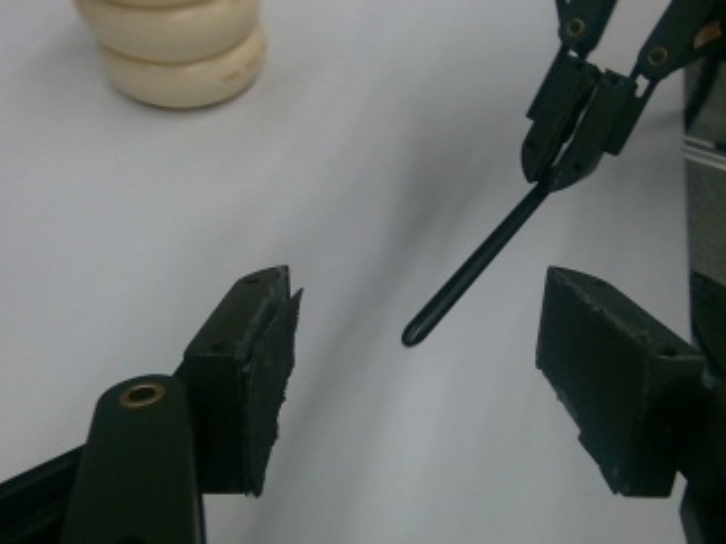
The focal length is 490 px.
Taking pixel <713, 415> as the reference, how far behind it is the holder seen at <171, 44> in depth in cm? 19.7 cm
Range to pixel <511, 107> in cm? 32.4 cm
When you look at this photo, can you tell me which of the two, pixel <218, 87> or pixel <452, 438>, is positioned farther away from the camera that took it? pixel <218, 87>
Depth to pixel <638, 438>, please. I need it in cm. 7.0 cm
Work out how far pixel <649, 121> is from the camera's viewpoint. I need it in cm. 32.6 cm
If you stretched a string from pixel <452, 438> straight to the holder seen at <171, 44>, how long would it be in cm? 24.3 cm
